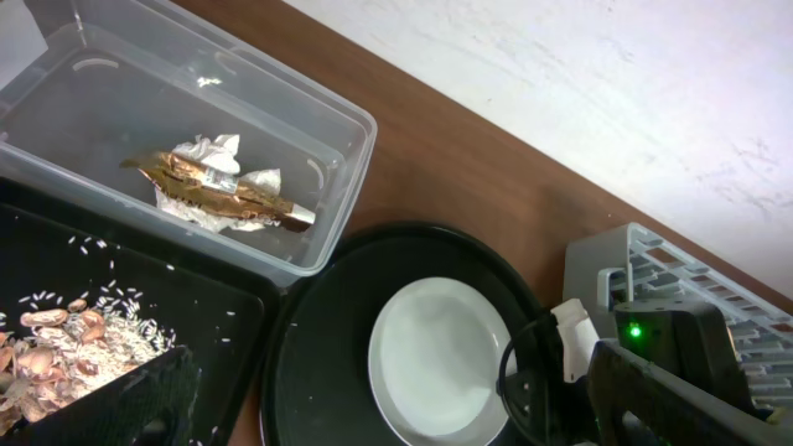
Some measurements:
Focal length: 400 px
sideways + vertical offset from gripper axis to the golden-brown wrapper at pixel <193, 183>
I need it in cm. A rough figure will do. left: 19cm; down: 6cm
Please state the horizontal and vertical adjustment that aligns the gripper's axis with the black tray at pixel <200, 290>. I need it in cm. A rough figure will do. left: 19cm; down: 15cm
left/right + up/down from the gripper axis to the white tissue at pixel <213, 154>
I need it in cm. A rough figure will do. left: 18cm; down: 4cm
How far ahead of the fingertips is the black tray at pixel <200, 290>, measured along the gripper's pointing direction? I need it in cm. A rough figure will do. 24cm
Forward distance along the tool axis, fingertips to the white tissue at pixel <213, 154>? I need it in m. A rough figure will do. 0.30m
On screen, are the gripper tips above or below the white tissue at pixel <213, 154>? below
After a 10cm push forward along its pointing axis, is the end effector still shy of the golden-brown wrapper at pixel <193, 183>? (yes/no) yes
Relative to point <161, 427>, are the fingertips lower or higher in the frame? higher
